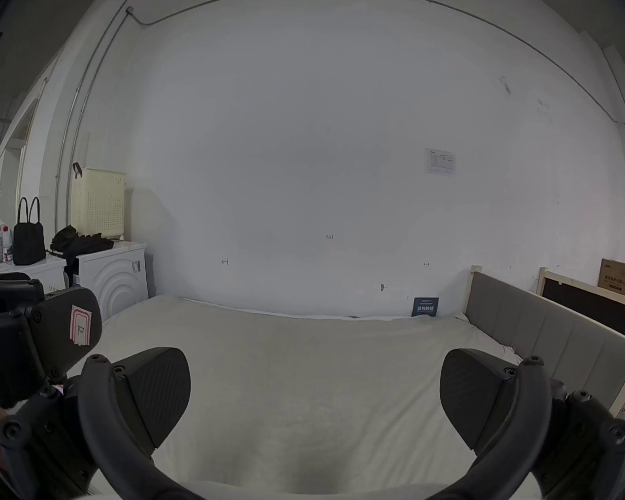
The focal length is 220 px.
The distance from the camera to the spot at pixel (387,180) is 1.23m.
The spot at pixel (247,261) sits 1.34m from the camera.
Taking depth into account, the spot at pixel (186,152) and the spot at pixel (395,61) are 1.57m apart.
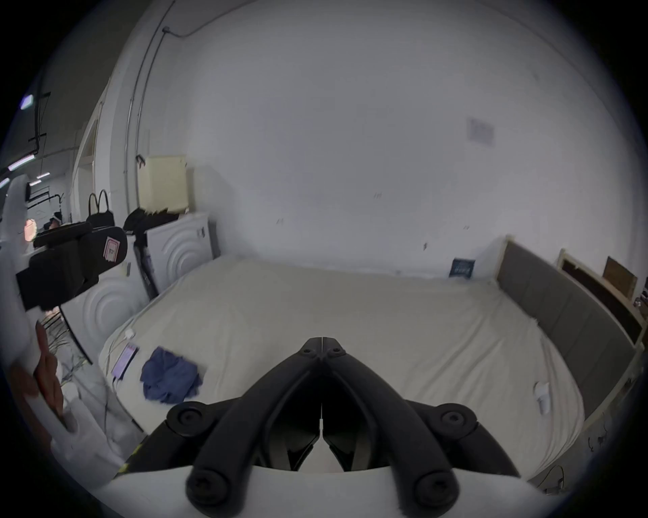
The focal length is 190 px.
The distance from the camera to the spot at pixel (481,291) is 0.88m.
The spot at pixel (345,282) sits 1.03m from the camera.
Taking depth into account, the spot at pixel (221,115) and the spot at pixel (237,165) are 0.49m apart.
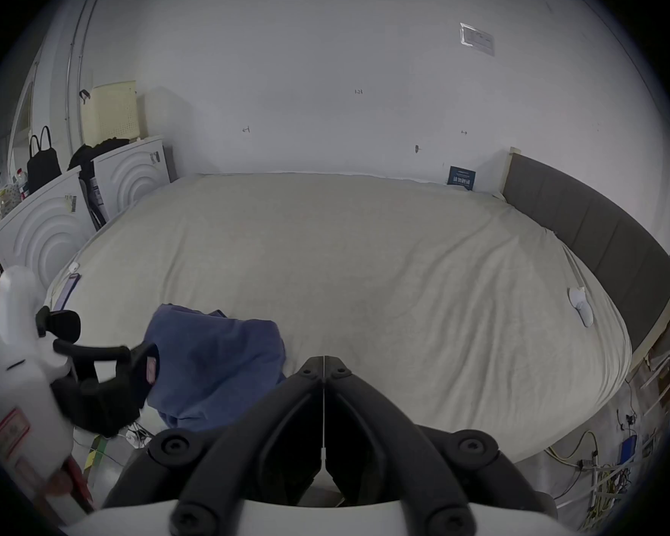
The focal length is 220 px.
The distance from the camera to the spot at pixel (406,203) is 0.73m.
The spot at pixel (262,124) sits 1.01m from the camera.
Taking depth into account, the spot at pixel (486,422) and the spot at pixel (305,271) are 0.40m apart.
